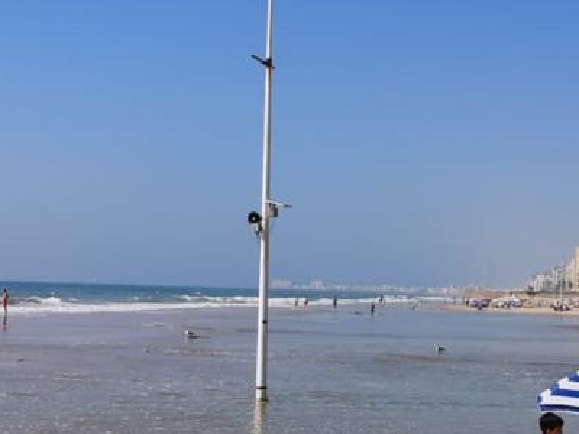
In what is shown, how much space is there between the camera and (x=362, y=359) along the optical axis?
36.0 meters

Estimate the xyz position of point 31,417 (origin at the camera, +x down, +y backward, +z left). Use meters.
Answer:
(3.23, -20.63, 4.17)

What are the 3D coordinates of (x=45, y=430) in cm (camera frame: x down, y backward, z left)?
(318, -1906, 364)

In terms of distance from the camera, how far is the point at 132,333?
163ft

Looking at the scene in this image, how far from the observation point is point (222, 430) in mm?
19197

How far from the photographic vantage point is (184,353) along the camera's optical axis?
1460 inches

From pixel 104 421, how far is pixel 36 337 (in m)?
25.7

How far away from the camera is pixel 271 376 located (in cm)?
2890

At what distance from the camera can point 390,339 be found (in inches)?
1928

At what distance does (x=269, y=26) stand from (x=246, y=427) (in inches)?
278

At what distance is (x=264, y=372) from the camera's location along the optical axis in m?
22.9

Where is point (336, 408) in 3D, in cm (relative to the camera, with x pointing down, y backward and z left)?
(343, -2240, -87)

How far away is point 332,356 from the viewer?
3688 cm

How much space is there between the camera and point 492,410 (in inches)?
899

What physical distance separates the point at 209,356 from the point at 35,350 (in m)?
5.39
